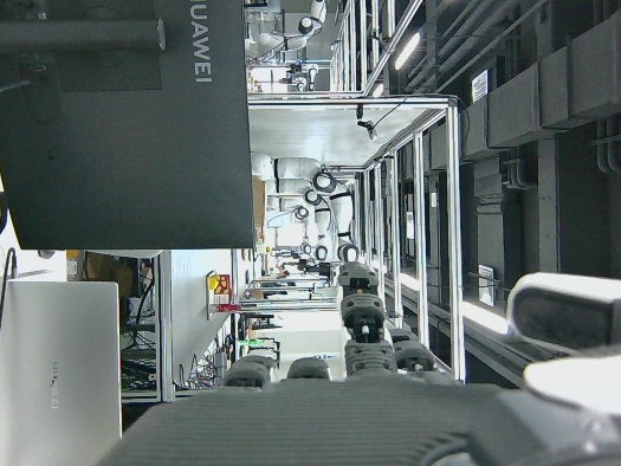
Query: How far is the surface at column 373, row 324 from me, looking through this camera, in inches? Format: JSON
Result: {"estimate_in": 8.2}
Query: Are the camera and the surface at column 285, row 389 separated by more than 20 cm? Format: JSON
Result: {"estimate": false}
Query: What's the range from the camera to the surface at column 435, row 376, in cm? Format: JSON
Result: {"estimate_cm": 14.5}
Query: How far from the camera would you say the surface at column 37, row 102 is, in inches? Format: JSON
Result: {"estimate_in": 26.6}
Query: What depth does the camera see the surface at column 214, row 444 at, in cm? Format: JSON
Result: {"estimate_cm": 8.7}
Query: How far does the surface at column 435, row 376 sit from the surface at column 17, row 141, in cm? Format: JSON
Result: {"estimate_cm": 70.5}
